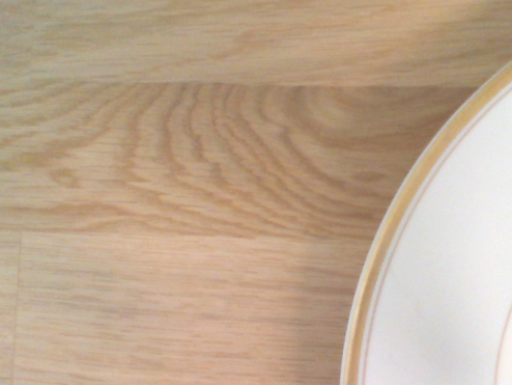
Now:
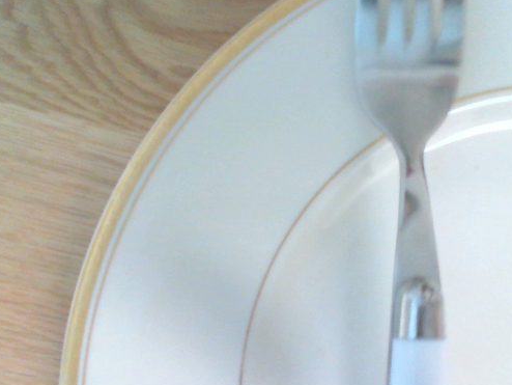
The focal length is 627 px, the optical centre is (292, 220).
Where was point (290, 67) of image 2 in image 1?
[487, 163]
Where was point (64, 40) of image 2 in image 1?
[255, 170]
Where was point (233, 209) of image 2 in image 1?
[461, 299]
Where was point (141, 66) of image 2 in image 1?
[327, 179]
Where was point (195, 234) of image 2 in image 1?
[433, 329]
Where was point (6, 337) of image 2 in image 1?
out of view
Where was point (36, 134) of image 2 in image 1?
[248, 259]
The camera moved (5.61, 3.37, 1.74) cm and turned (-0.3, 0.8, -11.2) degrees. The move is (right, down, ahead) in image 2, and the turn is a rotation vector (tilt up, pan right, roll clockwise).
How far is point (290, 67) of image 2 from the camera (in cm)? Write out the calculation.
Same point in image 1: (487, 163)
Lens distortion: small
Without the rotation = (487, 163) rotated by (0.3, -0.8, 11.2) degrees = (485, 198)
Disparity in x = 485 − 290 = 195 px
Pixels from centre = 485 − 292 = 193 px
Depth = (focal length × move right − pixels from centre × move ahead) ÷ disparity = (627 × 5.61 − 193 × 1.74) ÷ 195 = (3517.47 − 335.82) ÷ 195 = 3181.65 ÷ 195 = 16.3 cm
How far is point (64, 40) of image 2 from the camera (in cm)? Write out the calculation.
Same point in image 1: (255, 170)
Lens distortion: small
Without the rotation = (255, 170) rotated by (0.3, -0.8, 11.2) degrees = (257, 160)
Disparity in x = 257 − 64 = 193 px
Pixels from centre = 257 − 292 = -35 px
Depth = (focal length × move right − pixels from centre × move ahead) ÷ disparity = (627 × 5.61 − (-35) × 1.74) ÷ 193 = (3517.47 − (-60.9)) ÷ 193 = 3578.37 ÷ 193 = 18.5 cm
